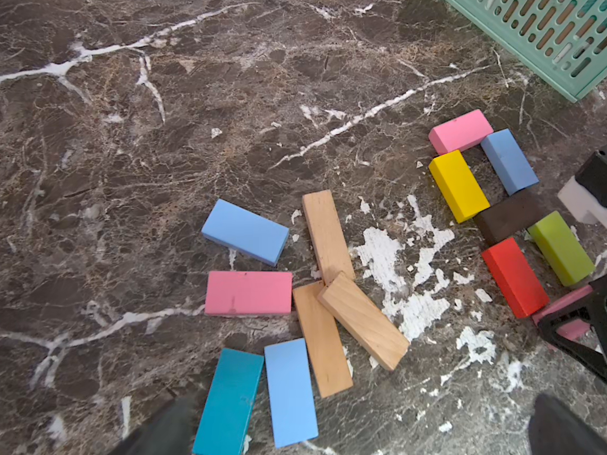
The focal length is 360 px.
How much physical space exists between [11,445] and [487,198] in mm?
391

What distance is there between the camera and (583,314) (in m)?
0.230

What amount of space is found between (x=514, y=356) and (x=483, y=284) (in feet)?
0.195

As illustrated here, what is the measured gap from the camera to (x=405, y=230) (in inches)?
12.10

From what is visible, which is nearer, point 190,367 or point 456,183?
point 190,367

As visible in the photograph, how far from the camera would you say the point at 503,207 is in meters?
0.303

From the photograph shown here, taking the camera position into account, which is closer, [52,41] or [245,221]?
[245,221]

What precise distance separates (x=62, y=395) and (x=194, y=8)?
0.335 meters

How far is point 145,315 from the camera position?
0.924 feet

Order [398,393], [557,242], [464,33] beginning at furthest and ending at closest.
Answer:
1. [464,33]
2. [557,242]
3. [398,393]

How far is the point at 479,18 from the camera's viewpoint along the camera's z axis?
38.9 cm

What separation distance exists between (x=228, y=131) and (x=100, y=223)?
0.395 feet

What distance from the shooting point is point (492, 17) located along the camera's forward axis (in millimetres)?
377

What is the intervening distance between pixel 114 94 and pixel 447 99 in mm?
318

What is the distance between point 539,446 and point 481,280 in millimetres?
231

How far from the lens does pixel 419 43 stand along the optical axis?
0.381 metres

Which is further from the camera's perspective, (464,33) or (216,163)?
(464,33)

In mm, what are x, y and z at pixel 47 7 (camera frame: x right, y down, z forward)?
(-232, -193, 368)

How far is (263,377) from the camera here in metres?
0.269

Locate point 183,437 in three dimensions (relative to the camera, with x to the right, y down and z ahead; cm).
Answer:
(-2.8, 4.7, 9.3)

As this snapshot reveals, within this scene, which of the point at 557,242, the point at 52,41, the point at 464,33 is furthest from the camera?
the point at 464,33

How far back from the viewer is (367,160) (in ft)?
1.077

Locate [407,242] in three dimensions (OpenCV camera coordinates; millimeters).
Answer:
(93, 13, 304)
